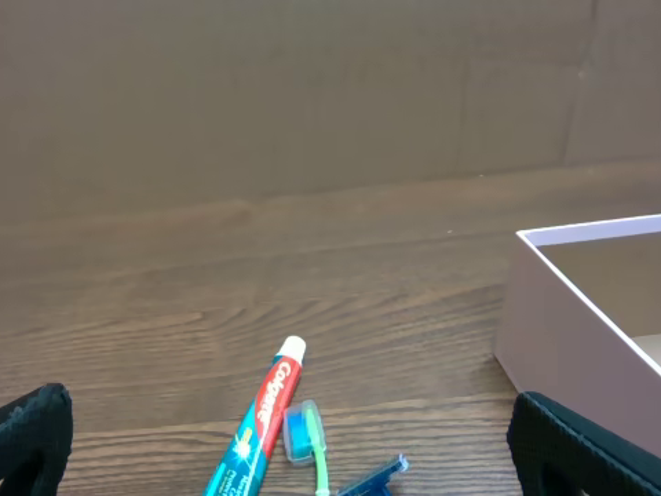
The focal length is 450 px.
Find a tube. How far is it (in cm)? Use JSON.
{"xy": [243, 449], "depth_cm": 25.9}
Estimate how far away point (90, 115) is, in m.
0.547
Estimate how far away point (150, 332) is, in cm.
38.6
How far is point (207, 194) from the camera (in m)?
0.608
